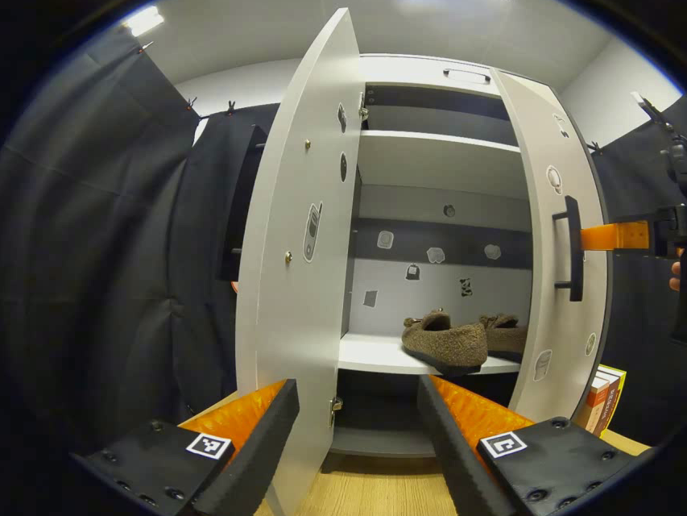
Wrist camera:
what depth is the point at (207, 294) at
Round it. Its depth is about 91 centimeters.
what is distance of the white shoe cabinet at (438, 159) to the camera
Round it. Approximately 51 centimeters.
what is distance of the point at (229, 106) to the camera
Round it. Approximately 95 centimeters.
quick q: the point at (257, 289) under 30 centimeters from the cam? Yes
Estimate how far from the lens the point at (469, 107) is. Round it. About 46 centimeters.
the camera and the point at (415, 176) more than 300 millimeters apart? Yes
